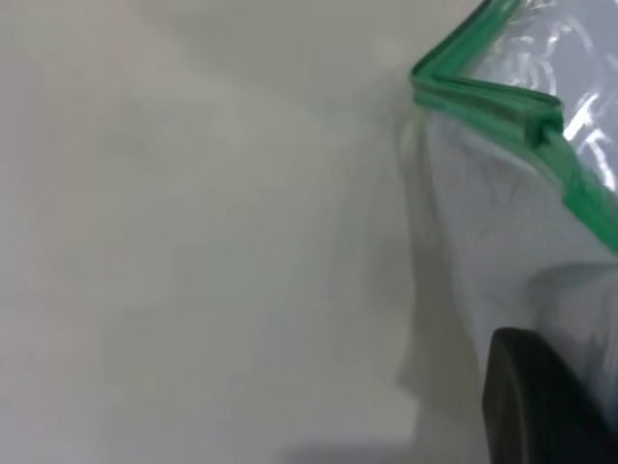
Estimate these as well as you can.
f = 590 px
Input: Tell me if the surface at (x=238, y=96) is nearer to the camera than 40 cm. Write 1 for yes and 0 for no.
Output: 1
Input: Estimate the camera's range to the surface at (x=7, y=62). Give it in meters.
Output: 0.273
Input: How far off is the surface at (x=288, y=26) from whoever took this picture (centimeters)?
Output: 27.7
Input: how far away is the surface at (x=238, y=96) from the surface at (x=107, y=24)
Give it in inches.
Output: 3.0
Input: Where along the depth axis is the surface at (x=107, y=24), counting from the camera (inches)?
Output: 11.1
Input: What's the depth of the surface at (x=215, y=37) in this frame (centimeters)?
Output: 27.6
